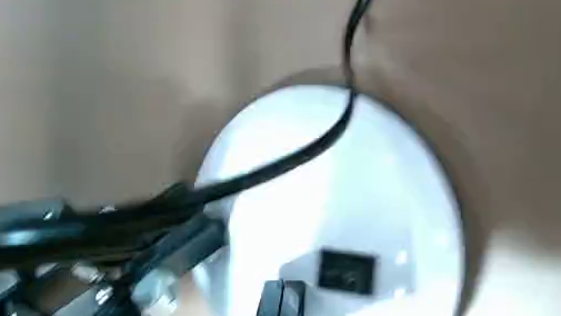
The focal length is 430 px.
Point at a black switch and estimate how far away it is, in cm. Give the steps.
Position in the image: (347, 272)
Edges: (319, 268), (373, 275)
Size in the image = √((373 − 319)² + (275 − 268)²) = 54 px
Actual size ≈ 2.3 cm
Depth = focal length × actual size / size in the image = 430 × 2.3 / 54 = 18.3 cm
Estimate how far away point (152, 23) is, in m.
0.253
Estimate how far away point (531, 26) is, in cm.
16.1
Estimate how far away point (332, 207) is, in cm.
18.2
